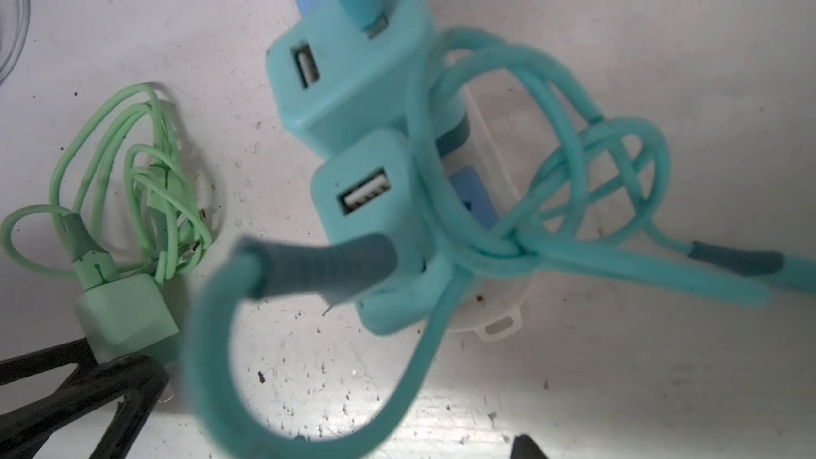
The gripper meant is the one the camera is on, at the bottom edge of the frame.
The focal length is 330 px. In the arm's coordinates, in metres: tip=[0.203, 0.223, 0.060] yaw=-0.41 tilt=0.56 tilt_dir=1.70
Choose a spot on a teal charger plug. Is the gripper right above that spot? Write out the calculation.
Teal charger plug: at (338, 72)
Going straight down, the gripper lands at: (445, 388)
Error right in the picture ~ -0.007 m
Error up in the picture ~ 0.090 m
Picture right, in the arm's axes = (cos(yaw), sin(yaw)) = (cos(-0.41), sin(-0.41)) = (0.917, -0.399)
Picture up, in the arm's axes = (-sin(yaw), cos(yaw)) = (0.399, 0.917)
Move = error right * picture right + error up * picture up = -0.007 * (0.917, -0.399) + 0.090 * (0.399, 0.917) = (0.029, 0.085) m
Goal = tip + move = (0.203, 0.223) + (0.029, 0.085) = (0.232, 0.308) m
Length of the move = sqrt(0.029**2 + 0.085**2) = 0.090 m
Lined up (within 0.02 m)? 0.090 >= 0.02, so no
